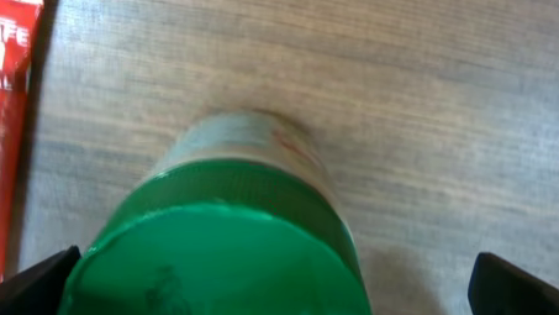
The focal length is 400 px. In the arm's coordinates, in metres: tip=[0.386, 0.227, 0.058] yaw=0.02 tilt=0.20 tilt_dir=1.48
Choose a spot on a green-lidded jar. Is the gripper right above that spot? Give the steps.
Green-lidded jar: at (216, 268)
Where the gripper would land: (276, 272)
Offset right in the picture ≈ -0.011 m
Offset up in the picture ≈ 0.014 m
Picture right, in the arm's axes = (cos(yaw), sin(yaw)) = (cos(0.02), sin(0.02)) = (1.000, 0.020)
Picture up, in the arm's axes = (-sin(yaw), cos(yaw)) = (-0.020, 1.000)
Move = offset right * picture right + offset up * picture up = -0.011 * (1.000, 0.020) + 0.014 * (-0.020, 1.000) = (-0.011, 0.014) m
Goal = tip + move = (0.386, 0.227) + (-0.011, 0.014) = (0.375, 0.241) m
Length of the move = sqrt((-0.011)^2 + 0.014^2) = 0.018 m
Lined up (within 0.02 m)? 0.018 < 0.02, so yes
